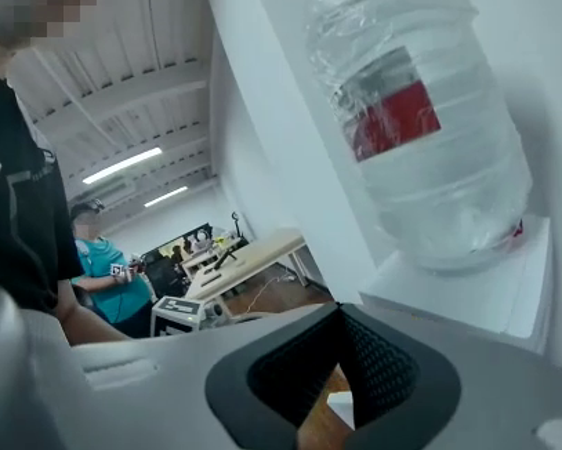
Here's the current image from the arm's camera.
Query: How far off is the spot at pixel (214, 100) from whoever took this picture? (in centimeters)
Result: Looks like 245.9 cm.
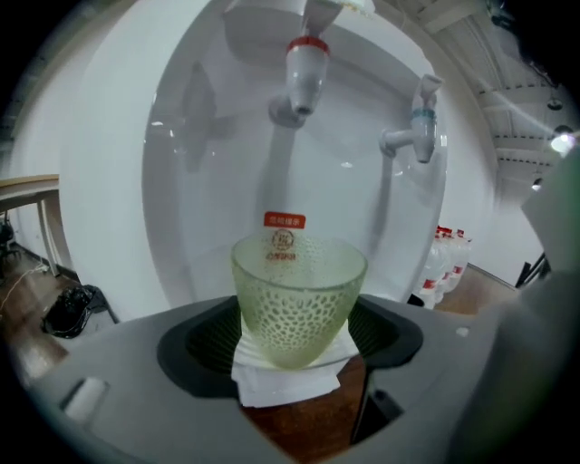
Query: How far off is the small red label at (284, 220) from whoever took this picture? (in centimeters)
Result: Looks like 13.0 cm.
